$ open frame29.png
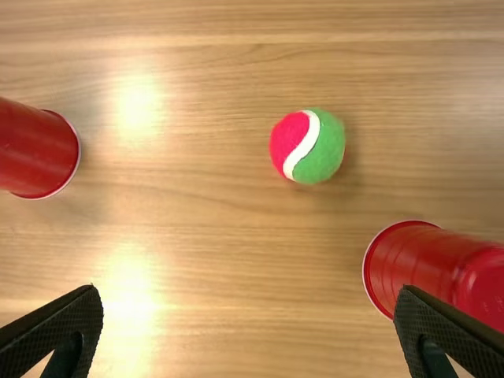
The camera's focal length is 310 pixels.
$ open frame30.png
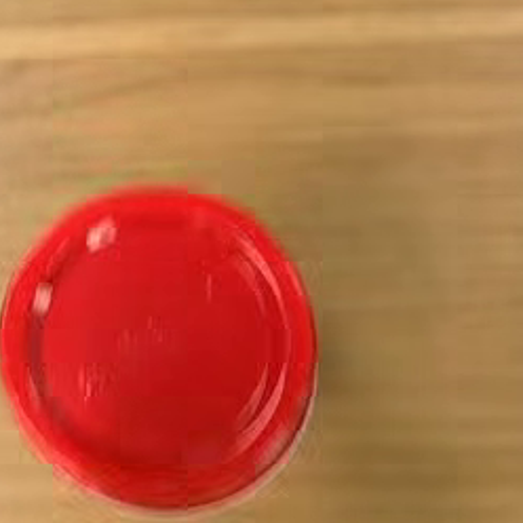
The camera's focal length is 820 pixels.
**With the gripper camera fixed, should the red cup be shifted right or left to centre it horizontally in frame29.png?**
right

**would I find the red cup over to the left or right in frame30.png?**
left

